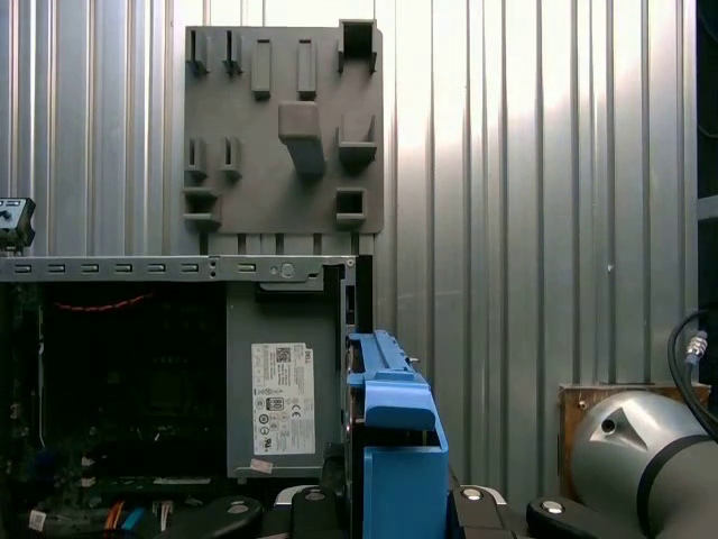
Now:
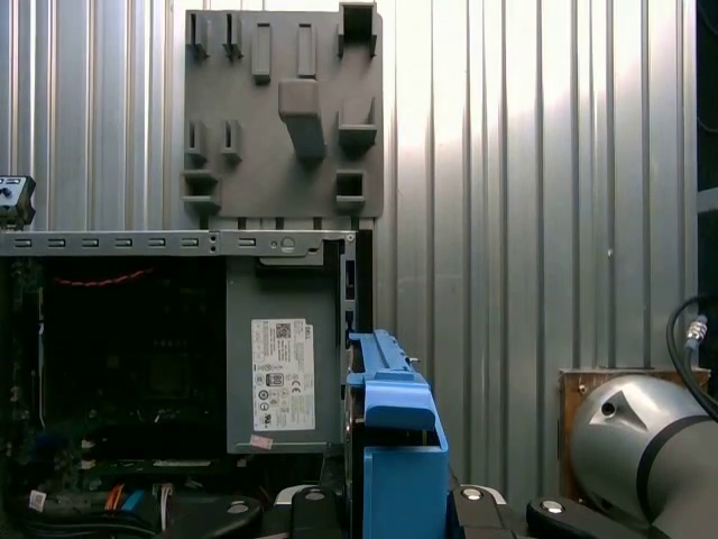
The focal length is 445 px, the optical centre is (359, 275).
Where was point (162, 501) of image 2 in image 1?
[162, 518]
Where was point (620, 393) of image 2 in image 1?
[621, 410]
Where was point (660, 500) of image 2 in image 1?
[660, 519]
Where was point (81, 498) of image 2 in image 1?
[81, 514]
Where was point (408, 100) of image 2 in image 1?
[409, 116]
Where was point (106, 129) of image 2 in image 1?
[105, 145]
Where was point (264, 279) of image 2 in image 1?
[264, 303]
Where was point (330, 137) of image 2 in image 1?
[330, 153]
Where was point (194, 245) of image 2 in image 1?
[194, 270]
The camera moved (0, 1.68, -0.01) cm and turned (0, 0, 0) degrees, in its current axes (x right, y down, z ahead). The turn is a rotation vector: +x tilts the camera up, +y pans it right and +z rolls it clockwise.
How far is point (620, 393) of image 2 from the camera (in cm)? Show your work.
In image 1: (621, 410)
Lens distortion: small
Without the rotation = (621, 410) rotated by (0, 0, 0) degrees = (621, 410)
Parallax in y = 410 - 393 = 17 px
Pixels from centre = 410 - 275 = 135 px
Depth = (focal length * move down - pixels from centre * move ahead) / parallax = (445 * 1.68 - 135 * (-0.01)) / 17 = (747.6 - (-1.35)) / 17 = 748.95 / 17 = 44.1 cm
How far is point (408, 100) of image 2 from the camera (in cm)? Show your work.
In image 1: (409, 116)
Lens distortion: small
Without the rotation = (409, 116) rotated by (0, 0, 0) degrees = (409, 116)
Parallax in y = 116 - 100 = 16 px
Pixels from centre = 116 - 275 = -159 px
Depth = (focal length * move down - pixels from centre * move ahead) / parallax = (445 * 1.68 - (-159) * (-0.01)) / 16 = (747.6 - 1.59) / 16 = 746.01 / 16 = 46.6 cm
